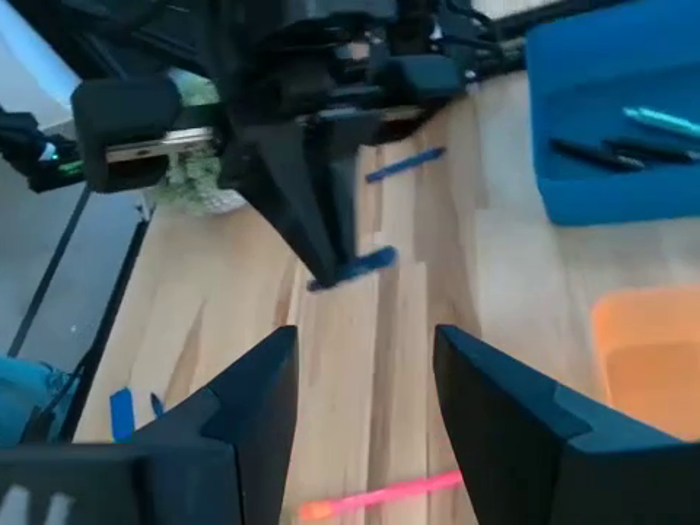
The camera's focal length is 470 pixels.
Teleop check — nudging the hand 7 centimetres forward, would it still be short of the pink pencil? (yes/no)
yes

